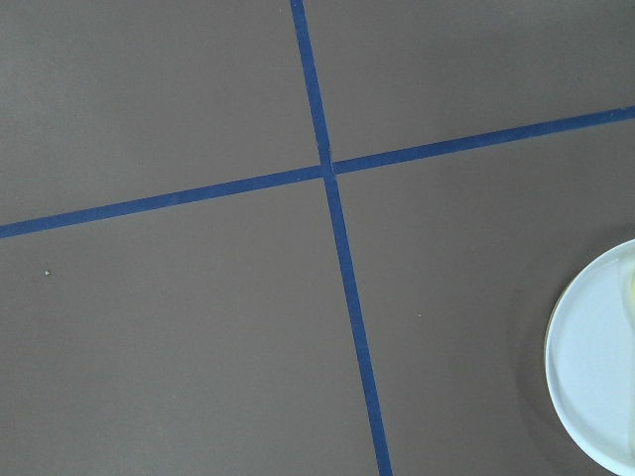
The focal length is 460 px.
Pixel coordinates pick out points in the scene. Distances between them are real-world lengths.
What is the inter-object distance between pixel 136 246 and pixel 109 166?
0.07 m

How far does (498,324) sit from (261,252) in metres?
0.20

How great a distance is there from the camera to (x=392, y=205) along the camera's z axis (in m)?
0.38

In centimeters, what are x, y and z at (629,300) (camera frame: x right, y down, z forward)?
(25.1, 4.9, 36.9)

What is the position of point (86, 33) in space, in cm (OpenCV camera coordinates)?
(-19.8, -17.7, 39.3)

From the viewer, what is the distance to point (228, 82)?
0.39m

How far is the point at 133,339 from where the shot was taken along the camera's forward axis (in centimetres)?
38.4

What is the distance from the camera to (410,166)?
384mm

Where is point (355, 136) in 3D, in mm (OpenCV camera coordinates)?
(32, -87, 386)

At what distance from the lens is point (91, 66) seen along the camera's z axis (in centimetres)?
39.2

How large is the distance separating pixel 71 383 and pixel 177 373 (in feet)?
0.29

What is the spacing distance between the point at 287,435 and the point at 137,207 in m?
0.23

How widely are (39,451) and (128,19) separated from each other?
0.37m

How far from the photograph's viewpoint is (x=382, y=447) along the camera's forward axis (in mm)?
377

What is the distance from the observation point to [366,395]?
379 millimetres

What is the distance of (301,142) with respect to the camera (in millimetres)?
387

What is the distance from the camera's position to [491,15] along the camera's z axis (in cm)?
38.6

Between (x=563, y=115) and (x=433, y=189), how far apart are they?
125 mm
